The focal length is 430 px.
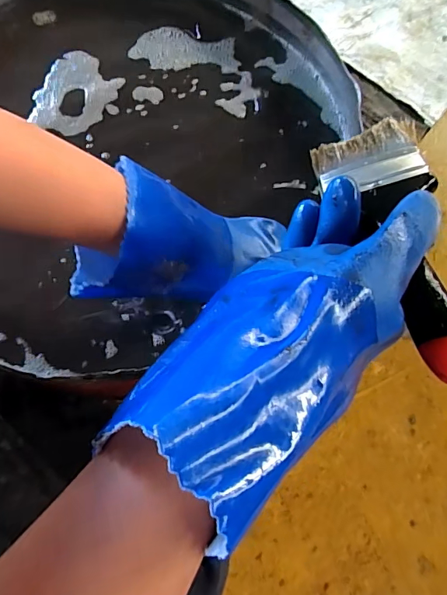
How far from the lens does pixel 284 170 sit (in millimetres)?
510

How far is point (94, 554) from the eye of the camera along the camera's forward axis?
17.3cm

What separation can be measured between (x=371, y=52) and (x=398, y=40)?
95 mm

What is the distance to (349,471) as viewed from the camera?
0.73 meters

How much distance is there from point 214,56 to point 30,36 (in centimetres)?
26.7

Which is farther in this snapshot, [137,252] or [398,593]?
[398,593]

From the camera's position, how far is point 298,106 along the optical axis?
1.817 feet

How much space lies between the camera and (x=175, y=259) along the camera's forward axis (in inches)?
14.05

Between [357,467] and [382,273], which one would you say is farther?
[357,467]

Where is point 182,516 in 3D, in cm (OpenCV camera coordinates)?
(-1.7, 8.8, 17.9)

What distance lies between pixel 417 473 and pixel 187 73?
0.71m

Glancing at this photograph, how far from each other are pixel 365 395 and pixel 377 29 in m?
0.89

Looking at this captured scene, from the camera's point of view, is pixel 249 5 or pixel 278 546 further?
pixel 278 546

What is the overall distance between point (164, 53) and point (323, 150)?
0.37 meters

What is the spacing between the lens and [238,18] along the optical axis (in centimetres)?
61.1

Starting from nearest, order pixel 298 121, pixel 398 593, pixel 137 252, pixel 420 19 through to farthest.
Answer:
pixel 137 252 → pixel 298 121 → pixel 398 593 → pixel 420 19

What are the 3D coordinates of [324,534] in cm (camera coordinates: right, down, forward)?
(15.5, 36.2, 68.0)

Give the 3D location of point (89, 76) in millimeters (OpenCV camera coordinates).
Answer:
(-177, -294, 569)

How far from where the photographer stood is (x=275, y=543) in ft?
2.26

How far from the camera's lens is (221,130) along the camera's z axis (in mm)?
538

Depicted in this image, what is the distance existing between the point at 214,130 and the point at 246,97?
0.211ft

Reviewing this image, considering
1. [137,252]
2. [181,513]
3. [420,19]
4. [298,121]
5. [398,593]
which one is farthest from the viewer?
[420,19]

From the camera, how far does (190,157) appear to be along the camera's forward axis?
0.52 m
